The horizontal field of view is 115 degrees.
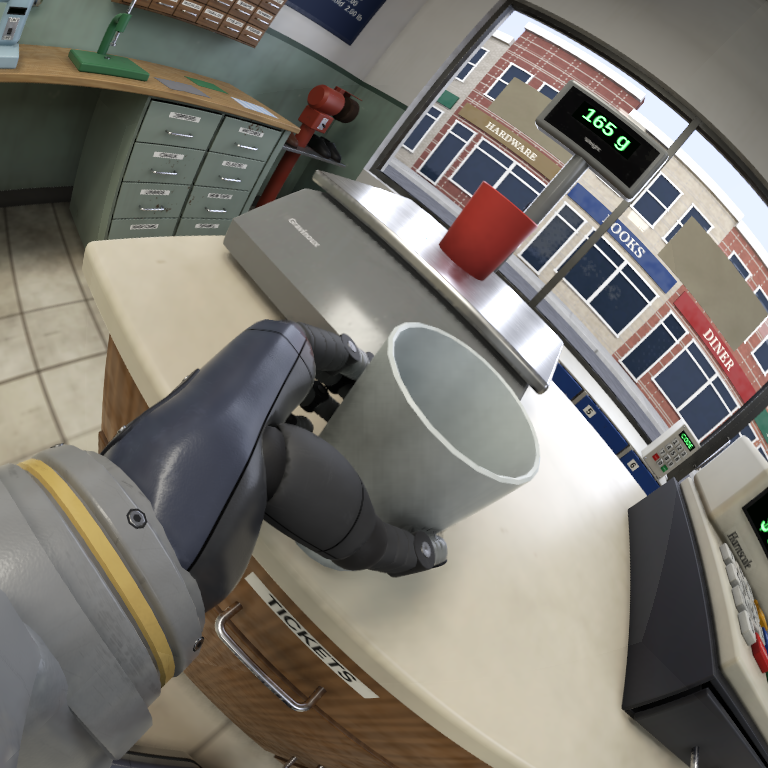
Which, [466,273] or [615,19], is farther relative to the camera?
[615,19]

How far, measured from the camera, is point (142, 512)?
0.186 ft

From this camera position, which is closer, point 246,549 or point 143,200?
point 246,549

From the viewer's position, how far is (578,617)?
0.283 meters

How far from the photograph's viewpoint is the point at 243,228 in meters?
0.313

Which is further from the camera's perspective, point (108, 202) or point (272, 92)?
point (272, 92)

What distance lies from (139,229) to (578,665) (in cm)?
186.1

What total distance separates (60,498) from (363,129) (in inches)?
119.47

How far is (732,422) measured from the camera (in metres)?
1.730

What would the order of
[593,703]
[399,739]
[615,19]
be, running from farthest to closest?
1. [615,19]
2. [399,739]
3. [593,703]

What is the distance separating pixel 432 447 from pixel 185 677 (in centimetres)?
103.9

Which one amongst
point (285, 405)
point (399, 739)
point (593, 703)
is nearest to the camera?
point (285, 405)

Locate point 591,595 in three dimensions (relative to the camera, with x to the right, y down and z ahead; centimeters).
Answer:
(21.9, 22.3, 31.8)

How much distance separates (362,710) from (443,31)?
3257 mm

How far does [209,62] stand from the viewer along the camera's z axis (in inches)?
55.70

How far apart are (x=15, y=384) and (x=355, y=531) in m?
1.388

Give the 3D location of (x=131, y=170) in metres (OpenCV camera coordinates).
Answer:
(-0.955, -0.808, 1.061)

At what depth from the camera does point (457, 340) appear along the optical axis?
0.196 m

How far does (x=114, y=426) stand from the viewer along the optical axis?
32.6 cm

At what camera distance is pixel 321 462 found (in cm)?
10.0

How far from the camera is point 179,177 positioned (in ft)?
4.149

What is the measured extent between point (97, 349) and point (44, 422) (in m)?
0.375

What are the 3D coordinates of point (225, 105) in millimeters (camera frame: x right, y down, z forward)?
(-617, -1083, 1116)
